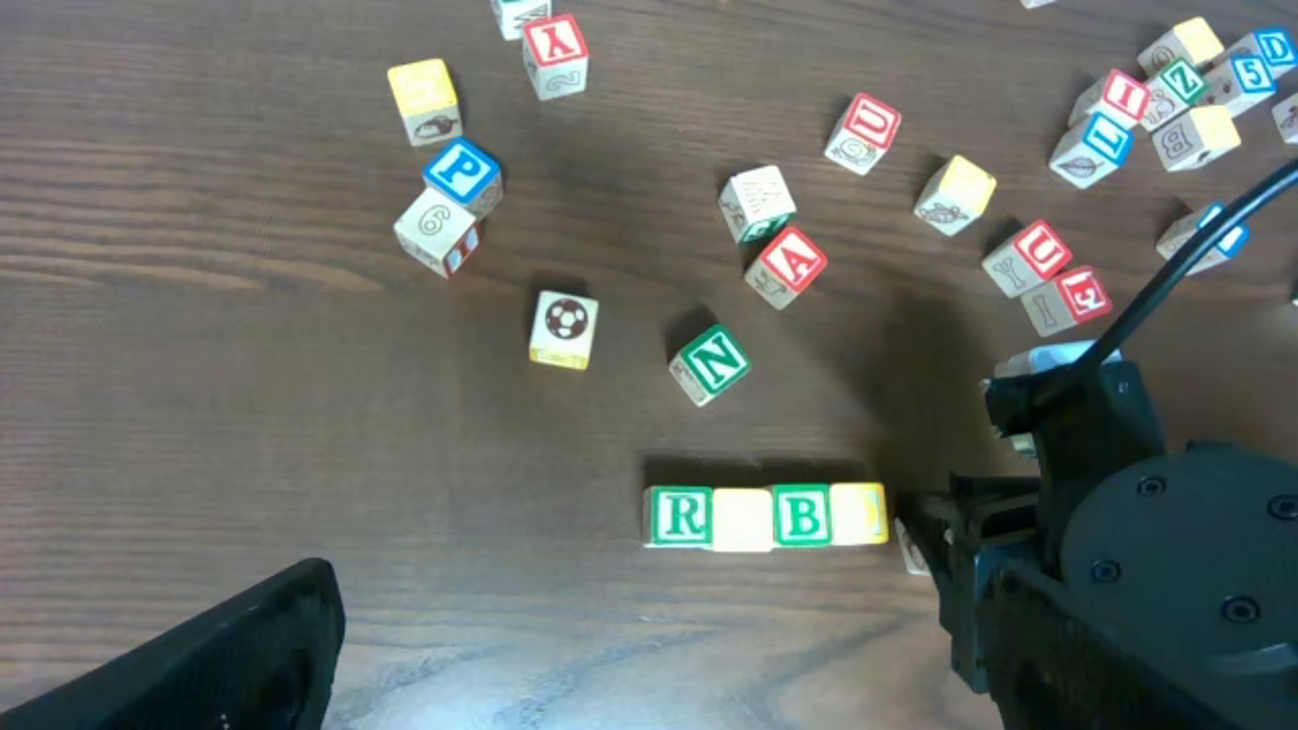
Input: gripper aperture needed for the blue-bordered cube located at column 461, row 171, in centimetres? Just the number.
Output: 3.7
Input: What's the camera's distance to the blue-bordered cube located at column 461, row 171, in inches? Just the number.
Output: 13.4
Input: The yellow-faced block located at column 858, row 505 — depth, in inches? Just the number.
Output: 13.0
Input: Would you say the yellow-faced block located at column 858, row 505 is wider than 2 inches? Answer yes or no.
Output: No.
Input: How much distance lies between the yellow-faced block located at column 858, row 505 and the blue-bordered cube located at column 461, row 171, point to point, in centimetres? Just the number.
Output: 26.5
